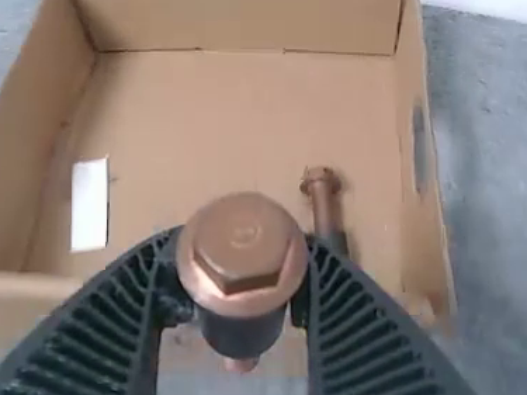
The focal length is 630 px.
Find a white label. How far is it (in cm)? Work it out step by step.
Pixel: (89, 173)
Edges: (72, 204), (107, 204)
Span in pixels = 107 − 72 = 35 px
Physical span ≈ 1.8 cm
Distance = focal length × physical span / span in pixels = 630 × 1.8 / 35 = 32.4 cm
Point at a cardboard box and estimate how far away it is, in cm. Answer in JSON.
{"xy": [217, 75], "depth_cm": 37.1}
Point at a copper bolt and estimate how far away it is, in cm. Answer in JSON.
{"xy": [321, 183], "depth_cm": 30.6}
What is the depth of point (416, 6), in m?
0.305
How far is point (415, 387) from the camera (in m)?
0.087
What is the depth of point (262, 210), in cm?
11.1
